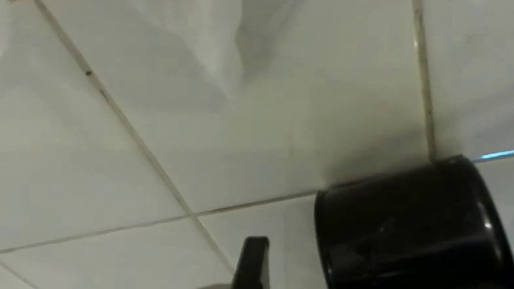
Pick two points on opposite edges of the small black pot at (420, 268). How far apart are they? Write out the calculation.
Real size ≈ 5.8 cm
Edge pixels: (328, 285), (506, 239)
Size in the image = √((506 − 328)² + (285 − 239)²) = 184 px
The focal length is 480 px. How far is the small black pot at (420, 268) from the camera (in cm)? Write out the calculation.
Depth = focal length × real size / size in the image = 480 × 5.8 / 184 = 15.1 cm
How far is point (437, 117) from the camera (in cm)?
18.6
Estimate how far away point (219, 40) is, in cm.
13.5
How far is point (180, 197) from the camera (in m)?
0.221
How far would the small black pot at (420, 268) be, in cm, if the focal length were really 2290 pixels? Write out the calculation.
Depth = focal length × real size / size in the image = 2290 × 5.8 / 184 = 72.2 cm
